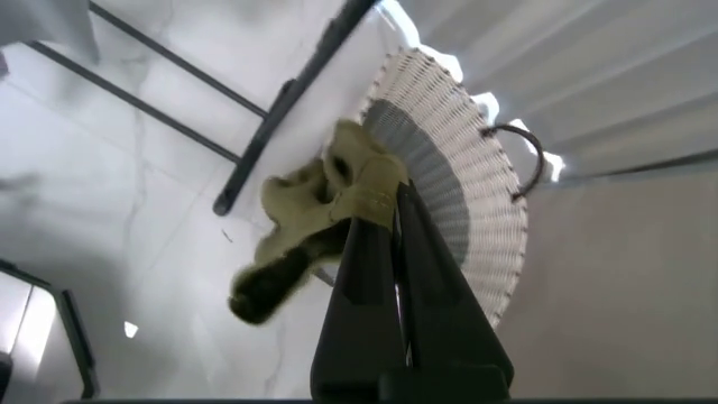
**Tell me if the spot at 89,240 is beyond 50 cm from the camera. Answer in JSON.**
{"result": true}

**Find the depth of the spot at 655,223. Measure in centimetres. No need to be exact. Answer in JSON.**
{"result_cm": 98}

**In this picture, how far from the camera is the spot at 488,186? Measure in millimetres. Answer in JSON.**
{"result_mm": 720}

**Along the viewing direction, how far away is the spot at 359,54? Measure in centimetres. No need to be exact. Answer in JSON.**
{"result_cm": 113}

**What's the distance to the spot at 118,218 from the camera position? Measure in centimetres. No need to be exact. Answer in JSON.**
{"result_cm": 78}

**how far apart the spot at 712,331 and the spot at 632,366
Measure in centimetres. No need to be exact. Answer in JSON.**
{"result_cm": 18}

